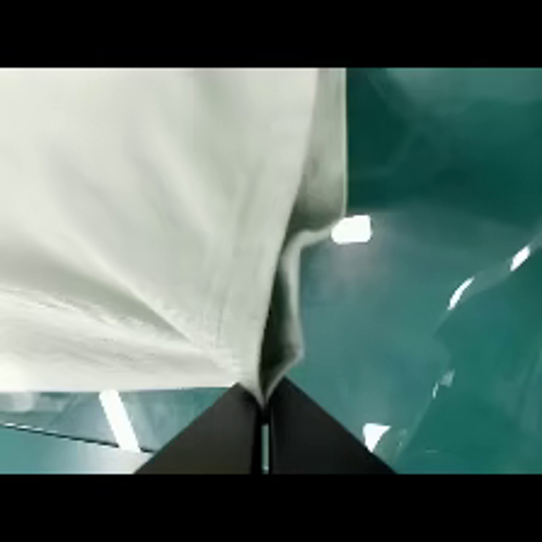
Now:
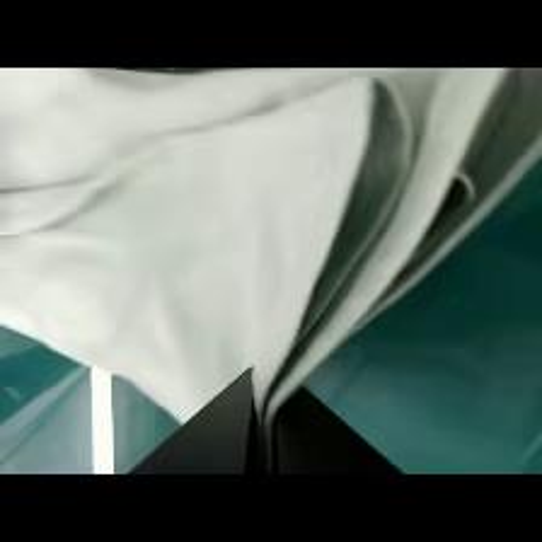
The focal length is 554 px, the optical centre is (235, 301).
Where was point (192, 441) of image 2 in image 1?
on the gripper
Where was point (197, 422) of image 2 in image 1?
on the gripper
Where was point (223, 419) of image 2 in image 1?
on the gripper
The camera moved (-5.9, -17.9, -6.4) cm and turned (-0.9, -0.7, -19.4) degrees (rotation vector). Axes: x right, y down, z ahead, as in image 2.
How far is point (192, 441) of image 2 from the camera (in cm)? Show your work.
Match in image 1: it moves with the camera, so can't triangulate
Estimated depth ≈ 11.7 cm
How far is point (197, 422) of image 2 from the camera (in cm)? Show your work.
Match in image 1: it moves with the camera, so can't triangulate
Estimated depth ≈ 12.6 cm
